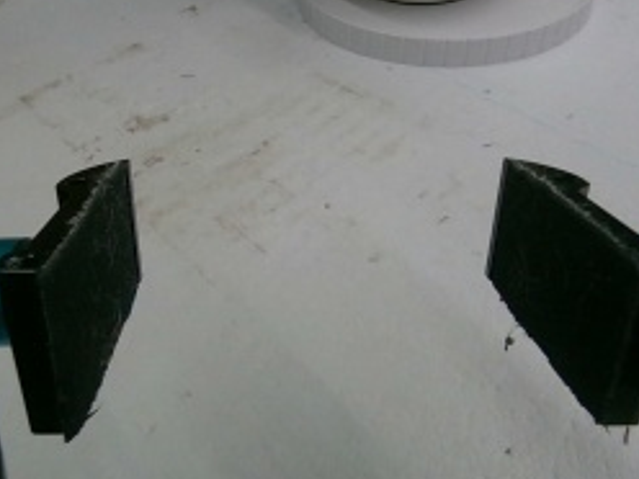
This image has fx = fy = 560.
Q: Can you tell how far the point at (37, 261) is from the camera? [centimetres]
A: 7.2 centimetres
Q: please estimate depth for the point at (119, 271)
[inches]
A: 3.9 inches
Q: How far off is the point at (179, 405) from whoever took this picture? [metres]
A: 0.169 metres
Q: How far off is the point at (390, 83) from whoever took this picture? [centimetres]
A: 27.7 centimetres
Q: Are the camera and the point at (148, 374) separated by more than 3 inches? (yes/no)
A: yes
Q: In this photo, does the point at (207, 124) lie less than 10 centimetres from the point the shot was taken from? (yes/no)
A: no
